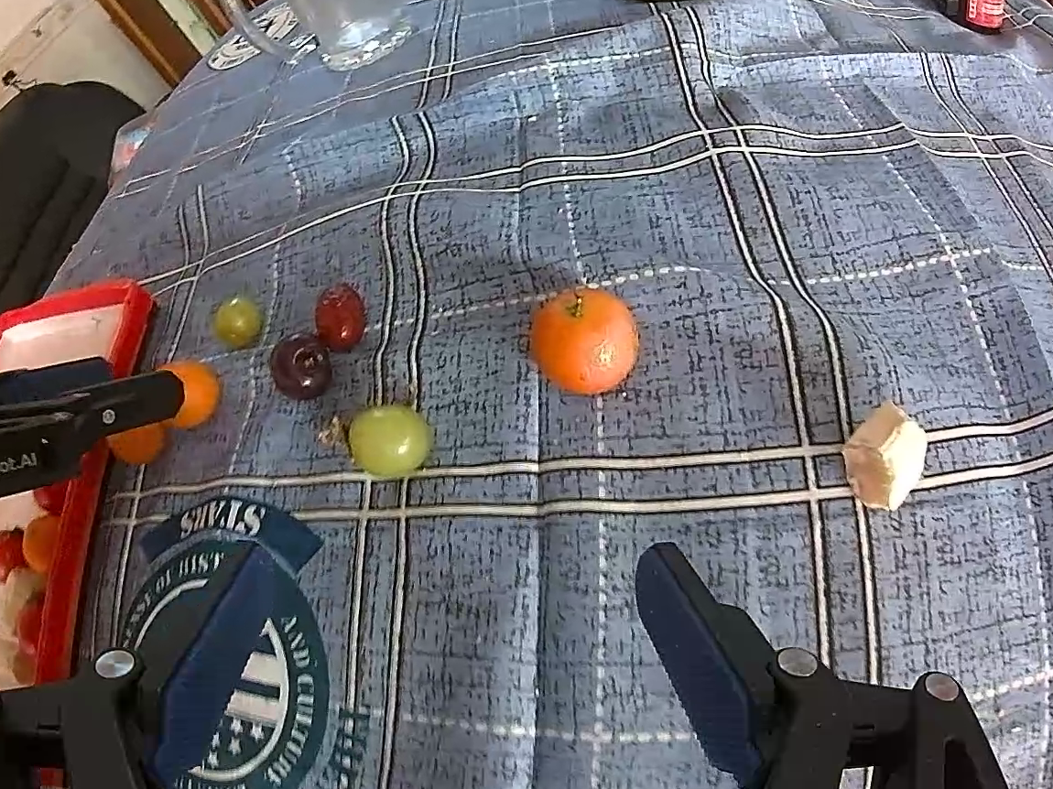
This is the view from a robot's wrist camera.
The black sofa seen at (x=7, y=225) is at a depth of 83.8 cm.
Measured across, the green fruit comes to 3.1 cm.
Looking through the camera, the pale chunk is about 12.2 cm away.
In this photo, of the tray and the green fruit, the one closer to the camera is the green fruit.
